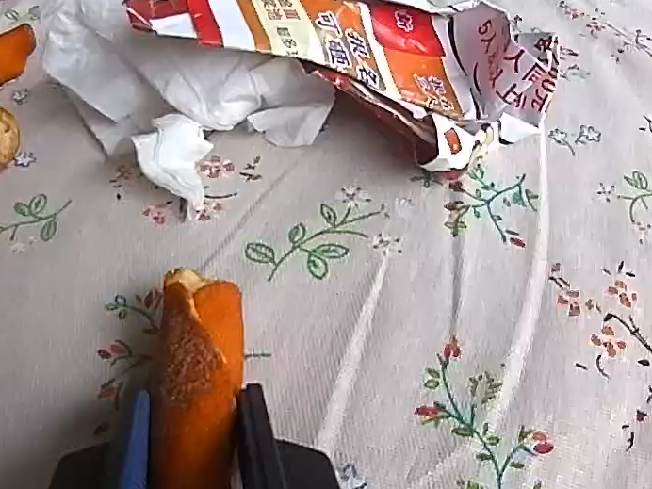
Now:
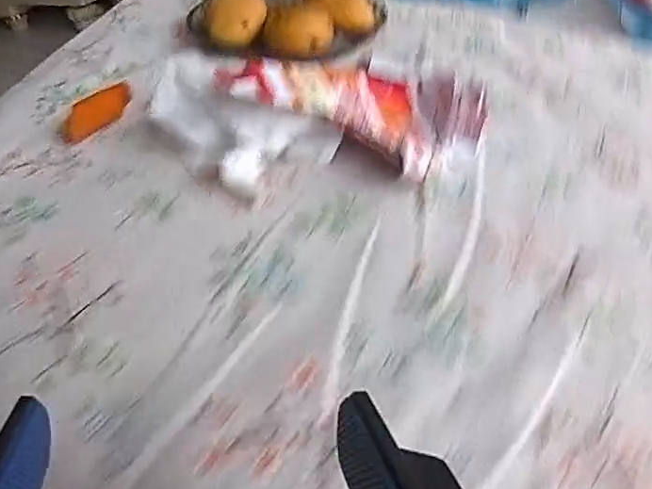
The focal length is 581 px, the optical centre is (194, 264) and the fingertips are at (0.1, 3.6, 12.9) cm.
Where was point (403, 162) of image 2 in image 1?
[429, 143]
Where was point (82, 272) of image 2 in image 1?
out of view
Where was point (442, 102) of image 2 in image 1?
[484, 52]
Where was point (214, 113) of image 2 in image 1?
[134, 66]
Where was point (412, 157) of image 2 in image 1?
[443, 136]
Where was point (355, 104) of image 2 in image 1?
[354, 52]
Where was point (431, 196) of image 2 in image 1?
[473, 201]
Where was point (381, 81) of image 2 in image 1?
[392, 19]
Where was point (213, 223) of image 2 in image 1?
[120, 248]
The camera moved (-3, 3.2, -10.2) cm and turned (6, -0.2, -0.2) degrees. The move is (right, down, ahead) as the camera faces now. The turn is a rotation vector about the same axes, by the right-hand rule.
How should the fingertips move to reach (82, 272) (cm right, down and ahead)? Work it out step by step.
Same point in image 1: out of view, so can't triangulate
Estimated depth ≈ 25.2 cm
Right of the camera = (x − centre x) × depth / focal length = (82 − 194) × 25.2 / 581 = -4.9 cm
Down from the camera = (y − centre y) × depth / focal length = (272 − 264) × 25.2 / 581 = 0.3 cm
From the fingertips = (right, down, depth) − fingertips = (-4.9, 0.3, 25.2) − (0.1, 3.6, 12.9) = (-5.0, -3.3, 12.3) cm
Between the fingers? no
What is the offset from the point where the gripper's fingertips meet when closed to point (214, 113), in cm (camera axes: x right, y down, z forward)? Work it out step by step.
Same point in image 1: (134, 66)
Lens distortion: small
With the camera's turn undone = (134, 66) rotated by (-6, 0.2, 0.2) degrees = (138, 132)
Disparity in x = 138 − 214 = -76 px
Pixels from centre = 138 − 194 = -56 px
Depth = (focal length × move right − pixels from centre × move ahead) / disparity = (581 × (-3) − (-56) × (-10.2)) / (-76) = (-1743 − 571.2) / (-76) = -2314.2 / (-76) = 30.4 cm
Right of the camera ≈ 1.1 cm
Down from the camera ≈ -8.1 cm
From the fingertips = (right, down, depth) − fingertips = (1.1, -8.1, 30.4) − (0.1, 3.6, 12.9) = (1.0, -11.7, 17.5) cm
Between the fingers? no
